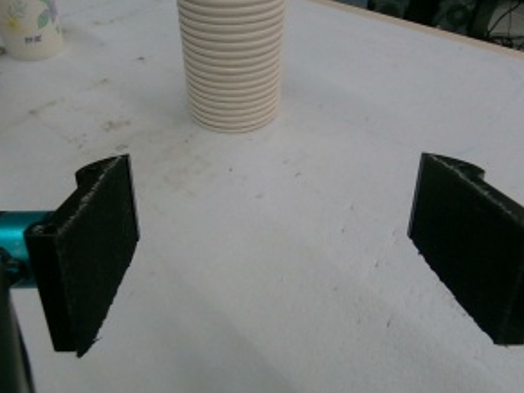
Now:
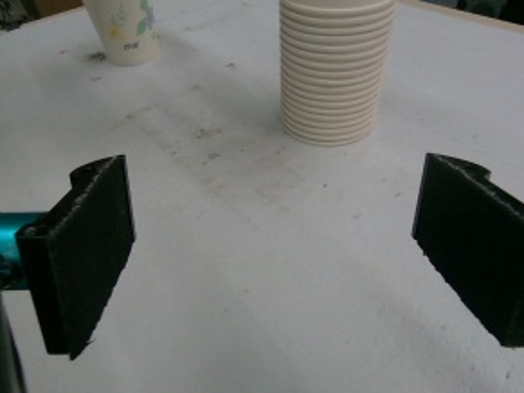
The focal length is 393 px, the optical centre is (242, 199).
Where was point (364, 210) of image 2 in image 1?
[267, 189]
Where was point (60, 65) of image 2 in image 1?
out of view
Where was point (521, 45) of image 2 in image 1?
[408, 38]
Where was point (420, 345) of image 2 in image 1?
[315, 307]
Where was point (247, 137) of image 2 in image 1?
[156, 128]
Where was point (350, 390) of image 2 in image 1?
[250, 355]
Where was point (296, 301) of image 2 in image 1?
[201, 279]
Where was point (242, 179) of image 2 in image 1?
[149, 168]
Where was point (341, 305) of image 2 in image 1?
[243, 279]
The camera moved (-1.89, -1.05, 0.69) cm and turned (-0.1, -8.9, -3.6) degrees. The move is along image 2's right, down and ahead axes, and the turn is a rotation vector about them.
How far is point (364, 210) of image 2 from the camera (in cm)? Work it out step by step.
Same point in image 1: (267, 189)
Lens distortion: small
With the camera's turn undone = (267, 189) rotated by (0.1, 8.9, 3.6) degrees = (330, 192)
Disparity in x = 330 - 364 = -34 px
Pixels from centre = 330 - 242 = 88 px
Depth = (focal length × move right - pixels from centre × move ahead) / disparity = (393 × (-1.89) - 88 × 0.69) / (-34) = (-742.77 - 60.72) / (-34) = -803.49 / (-34) = 23.6 cm
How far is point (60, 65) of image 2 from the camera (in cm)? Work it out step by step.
Same point in image 1: out of view, so can't triangulate
Estimated depth ≈ 41.7 cm
